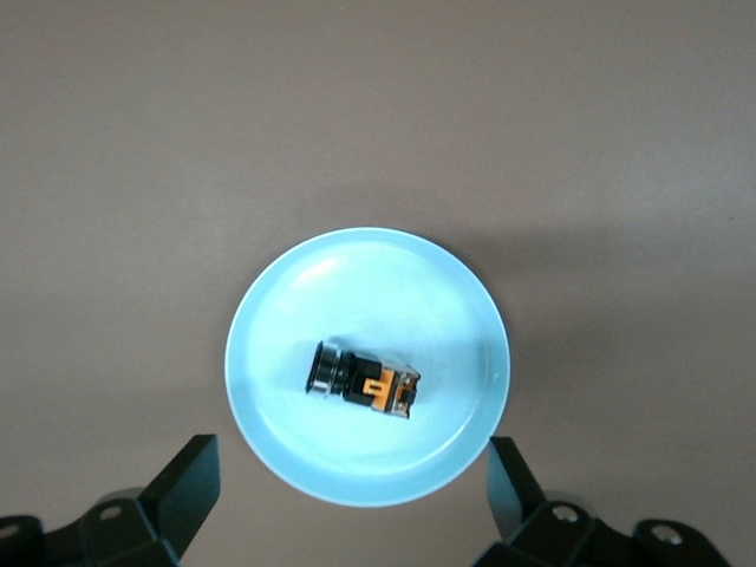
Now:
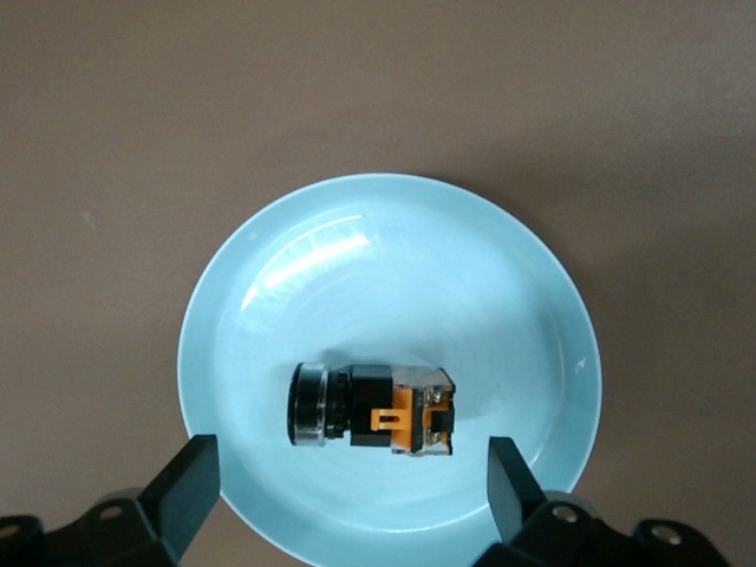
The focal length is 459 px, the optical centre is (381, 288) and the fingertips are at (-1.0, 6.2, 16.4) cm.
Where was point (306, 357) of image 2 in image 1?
[321, 338]
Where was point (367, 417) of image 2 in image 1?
[362, 383]
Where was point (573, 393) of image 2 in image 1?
[489, 394]
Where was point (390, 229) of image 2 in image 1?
[396, 267]
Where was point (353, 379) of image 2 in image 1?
[356, 358]
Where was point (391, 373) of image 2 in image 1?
[380, 359]
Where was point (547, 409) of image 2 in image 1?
[470, 403]
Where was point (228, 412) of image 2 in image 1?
[257, 365]
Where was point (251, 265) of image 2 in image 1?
[296, 268]
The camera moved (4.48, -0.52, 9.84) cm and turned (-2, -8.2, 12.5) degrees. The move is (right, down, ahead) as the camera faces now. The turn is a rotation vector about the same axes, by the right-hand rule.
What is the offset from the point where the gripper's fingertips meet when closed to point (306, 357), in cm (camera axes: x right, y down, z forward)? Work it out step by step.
Same point in image 1: (321, 338)
Lens distortion: small
Corrected for the turn = (321, 338) rotated by (2, 8.2, -12.5) degrees = (397, 326)
Disparity in x = 397 − 306 = 91 px
Pixels from centre = 397 − 381 = 16 px
Depth = (focal length × move right − pixels from centre × move ahead) ÷ disparity = (459 × 4.48 − 16 × 9.84) ÷ 91 = (2056.32 − 157.44) ÷ 91 = 1898.88 ÷ 91 = 20.9 cm
Right of the camera = (x − centre x) × depth ÷ focal length = (306 − 381) × 20.9 ÷ 459 = -3.4 cm
Down from the camera = (y − centre y) × depth ÷ focal length = (357 − 288) × 20.9 ÷ 459 = 3.1 cm
Offset = (right, down, depth) − fingertips = (-3.4, 3.1, 20.9) − (-1.0, 6.2, 16.4) = (-2.4, -3.1, 4.5) cm
Between the fingers? no
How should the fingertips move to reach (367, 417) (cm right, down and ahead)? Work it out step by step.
Same point in image 1: (362, 383)
Lens distortion: small
Corrected for the turn = (362, 383) rotated by (2, 8.2, -12.5) degrees = (447, 362)
Disparity in x = 447 − 367 = 80 px
Pixels from centre = 447 − 381 = 66 px
Depth = (focal length × move right − pixels from centre × move ahead) ÷ disparity = (459 × 4.48 − 66 × 9.84) ÷ 80 = (2056.32 − 649.44) ÷ 80 = 1406.88 ÷ 80 = 17.6 cm
Right of the camera = (x − centre x) × depth ÷ focal length = (367 − 381) × 17.6 ÷ 459 = -0.5 cm
Down from the camera = (y − centre y) × depth ÷ focal length = (417 − 288) × 17.6 ÷ 459 = 4.9 cm
Offset = (right, down, depth) − fingertips = (-0.5, 4.9, 17.6) − (-1.0, 6.2, 16.4) = (0.5, -1.3, 1.2) cm
Between the fingers? maybe
